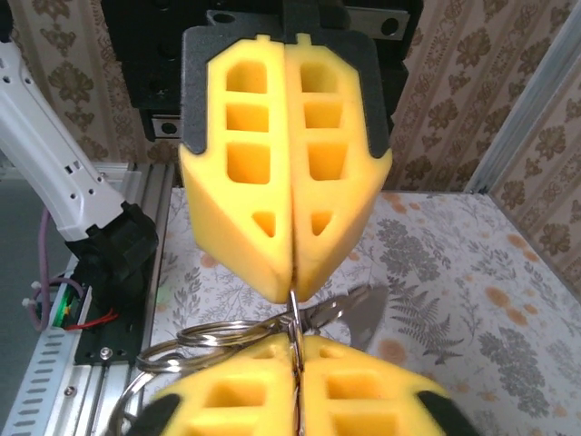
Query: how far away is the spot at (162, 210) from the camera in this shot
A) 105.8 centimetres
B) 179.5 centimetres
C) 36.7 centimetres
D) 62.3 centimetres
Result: D
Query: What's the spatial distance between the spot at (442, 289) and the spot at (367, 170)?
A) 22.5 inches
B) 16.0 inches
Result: A
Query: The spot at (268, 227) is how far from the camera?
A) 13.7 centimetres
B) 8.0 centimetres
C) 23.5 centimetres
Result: B
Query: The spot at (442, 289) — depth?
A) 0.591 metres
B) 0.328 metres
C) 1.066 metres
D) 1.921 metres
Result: A
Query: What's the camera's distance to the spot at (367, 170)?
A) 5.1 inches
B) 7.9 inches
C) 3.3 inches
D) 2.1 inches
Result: C
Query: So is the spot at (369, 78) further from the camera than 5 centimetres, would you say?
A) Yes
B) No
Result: A
